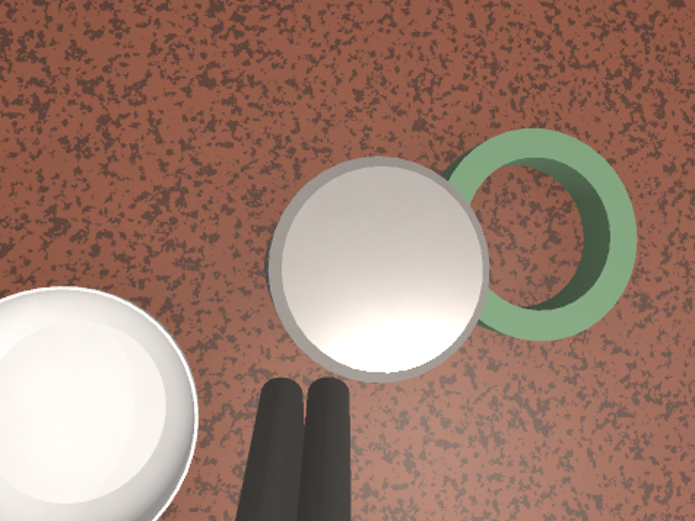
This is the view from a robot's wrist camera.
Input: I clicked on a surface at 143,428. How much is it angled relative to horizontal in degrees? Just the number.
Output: 0
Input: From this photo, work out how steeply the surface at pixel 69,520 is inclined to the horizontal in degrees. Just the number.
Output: 36
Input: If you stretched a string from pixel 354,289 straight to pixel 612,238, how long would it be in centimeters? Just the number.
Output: 17.1
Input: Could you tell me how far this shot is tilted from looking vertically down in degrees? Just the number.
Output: 9
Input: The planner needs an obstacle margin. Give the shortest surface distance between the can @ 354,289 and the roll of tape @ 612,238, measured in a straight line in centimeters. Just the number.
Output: 0.9
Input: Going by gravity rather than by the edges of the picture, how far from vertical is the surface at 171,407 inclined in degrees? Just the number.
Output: 60
